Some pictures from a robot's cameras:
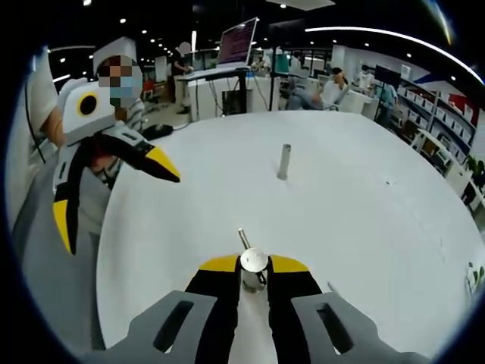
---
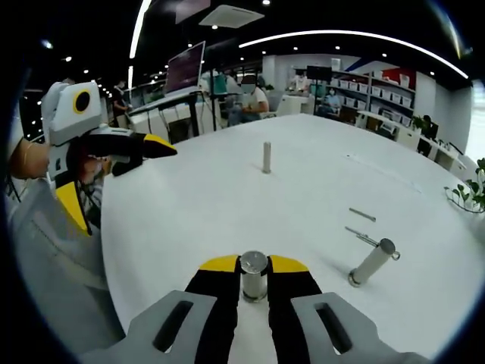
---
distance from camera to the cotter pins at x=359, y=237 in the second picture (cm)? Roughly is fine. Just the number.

18

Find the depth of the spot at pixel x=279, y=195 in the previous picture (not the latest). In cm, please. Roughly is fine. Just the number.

25

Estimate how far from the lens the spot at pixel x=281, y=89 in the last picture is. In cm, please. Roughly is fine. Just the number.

512

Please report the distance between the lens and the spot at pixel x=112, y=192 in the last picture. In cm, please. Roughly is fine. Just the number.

27

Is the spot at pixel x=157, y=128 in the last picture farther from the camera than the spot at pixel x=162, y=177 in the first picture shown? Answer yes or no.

yes

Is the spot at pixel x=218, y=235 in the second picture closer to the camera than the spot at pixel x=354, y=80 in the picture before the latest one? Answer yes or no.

yes

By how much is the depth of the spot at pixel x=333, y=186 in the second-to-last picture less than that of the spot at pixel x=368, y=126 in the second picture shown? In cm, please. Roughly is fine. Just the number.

314

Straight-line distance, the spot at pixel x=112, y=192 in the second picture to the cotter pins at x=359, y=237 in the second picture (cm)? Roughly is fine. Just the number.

49

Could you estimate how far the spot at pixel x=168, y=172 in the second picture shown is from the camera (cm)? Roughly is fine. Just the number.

34

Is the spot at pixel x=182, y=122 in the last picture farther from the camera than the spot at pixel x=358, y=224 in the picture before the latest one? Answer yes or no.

yes

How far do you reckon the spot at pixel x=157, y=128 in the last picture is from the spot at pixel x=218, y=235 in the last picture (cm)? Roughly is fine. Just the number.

199

